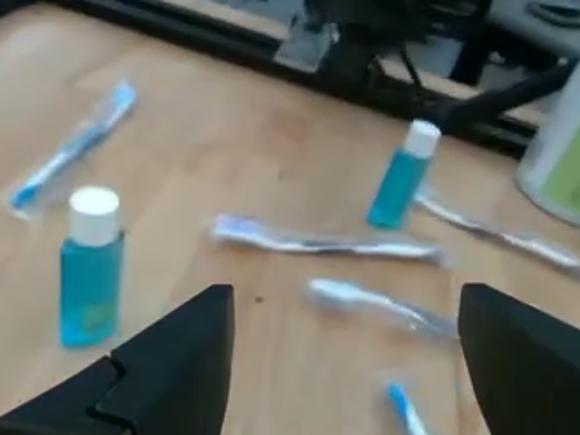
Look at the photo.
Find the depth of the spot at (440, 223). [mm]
approx. 493 millimetres
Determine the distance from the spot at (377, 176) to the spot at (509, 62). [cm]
approx. 51.3 centimetres
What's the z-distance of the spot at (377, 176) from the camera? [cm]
approx. 52.7 centimetres
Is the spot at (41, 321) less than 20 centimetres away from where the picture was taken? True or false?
false
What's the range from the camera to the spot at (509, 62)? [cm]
approx. 90.7 centimetres
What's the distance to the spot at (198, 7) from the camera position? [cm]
approx. 71.6 centimetres
